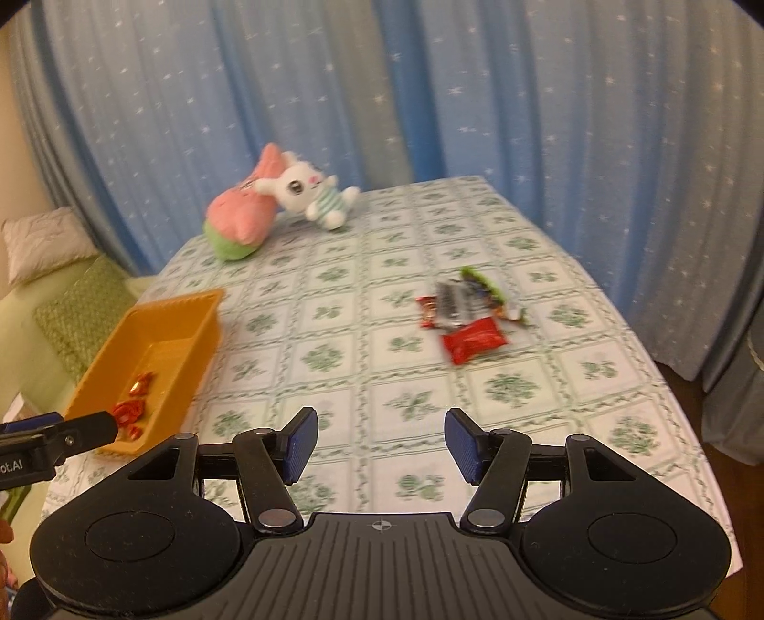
### In this image, which is closer: the red packet or the orange tray?
A. the orange tray
B. the red packet
B

### Can I get the width of the red packet?
A. 3.3 centimeters
B. 1.8 centimeters
A

### Tell me the distance between the orange tray at (200, 343) and the red packet at (472, 338).
A. 33.5 centimeters
B. 67.9 centimeters
C. 137.6 centimeters
D. 16.5 centimeters
A

### wondering how long the red packet is
A. 12.9 centimeters
B. 6.1 centimeters
B

